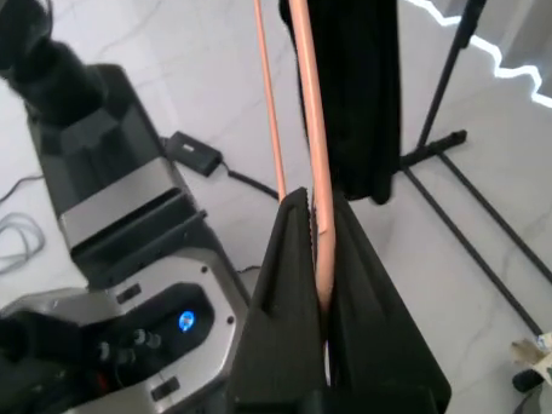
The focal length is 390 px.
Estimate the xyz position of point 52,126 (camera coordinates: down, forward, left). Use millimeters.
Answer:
(-105, 507, 290)

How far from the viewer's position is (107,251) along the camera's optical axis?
17.39 inches

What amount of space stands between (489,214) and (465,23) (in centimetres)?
59.8

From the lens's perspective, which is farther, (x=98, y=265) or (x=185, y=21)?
(x=185, y=21)

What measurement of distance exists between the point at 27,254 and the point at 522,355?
1.336m

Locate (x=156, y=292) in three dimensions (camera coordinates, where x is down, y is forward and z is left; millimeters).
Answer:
(90, 408, 124)

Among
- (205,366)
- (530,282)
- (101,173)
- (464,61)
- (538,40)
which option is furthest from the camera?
(464,61)

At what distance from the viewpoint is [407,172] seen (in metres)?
1.309

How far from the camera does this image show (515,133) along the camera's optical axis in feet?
4.467

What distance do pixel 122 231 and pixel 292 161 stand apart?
0.988 m

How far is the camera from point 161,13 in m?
1.807

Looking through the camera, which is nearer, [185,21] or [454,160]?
[454,160]

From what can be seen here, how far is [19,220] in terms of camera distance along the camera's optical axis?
1291 millimetres

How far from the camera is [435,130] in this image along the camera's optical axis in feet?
4.616

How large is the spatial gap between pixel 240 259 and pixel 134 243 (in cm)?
75.9

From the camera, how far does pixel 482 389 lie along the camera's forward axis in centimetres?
98.7

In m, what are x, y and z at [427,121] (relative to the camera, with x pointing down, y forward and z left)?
(-0.260, 1.187, -0.465)

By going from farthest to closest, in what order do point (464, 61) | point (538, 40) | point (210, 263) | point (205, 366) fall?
1. point (464, 61)
2. point (538, 40)
3. point (210, 263)
4. point (205, 366)

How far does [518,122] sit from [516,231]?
44.1 cm

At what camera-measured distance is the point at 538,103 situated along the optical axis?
1405 millimetres

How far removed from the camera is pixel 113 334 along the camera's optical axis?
1.231ft

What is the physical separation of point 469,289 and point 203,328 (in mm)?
969

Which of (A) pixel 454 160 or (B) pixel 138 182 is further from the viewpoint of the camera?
(A) pixel 454 160
